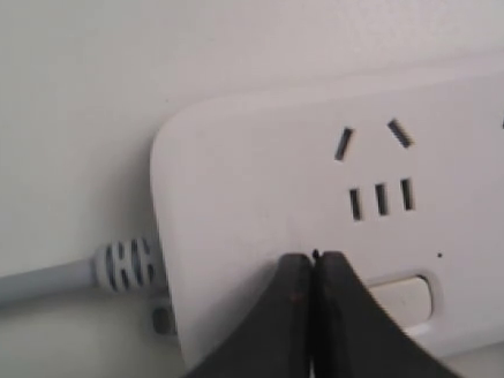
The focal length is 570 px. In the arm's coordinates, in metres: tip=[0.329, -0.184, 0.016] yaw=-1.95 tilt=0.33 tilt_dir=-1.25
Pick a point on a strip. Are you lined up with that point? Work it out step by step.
Strip: at (285, 182)
Where the gripper would land: (280, 270)
Error right in the picture ≈ -0.003 m
Error up in the picture ≈ 0.028 m
Picture right, in the arm's axes = (cos(yaw), sin(yaw)) = (cos(-1.95), sin(-1.95)) = (-0.370, -0.929)
Picture up, in the arm's axes = (-sin(yaw), cos(yaw)) = (0.929, -0.370)
Move = error right × picture right + error up × picture up = -0.003 × (-0.370, -0.929) + 0.028 × (0.929, -0.370) = (0.027, -0.008) m
Target = tip + move = (0.329, -0.184) + (0.027, -0.008) = (0.356, -0.192) m
Length of the move = √(0.027² + (-0.008)²) = 0.028 m
Lined up (within 0.02 m)? 0.028 ≥ 0.02, so no
